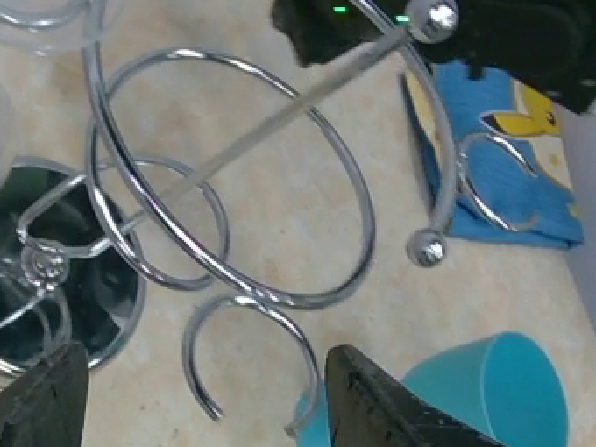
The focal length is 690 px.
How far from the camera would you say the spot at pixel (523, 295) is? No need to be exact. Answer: 0.74 meters
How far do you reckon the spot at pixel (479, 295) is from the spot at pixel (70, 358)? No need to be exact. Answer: 0.61 meters
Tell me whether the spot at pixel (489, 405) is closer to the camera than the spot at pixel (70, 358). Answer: No
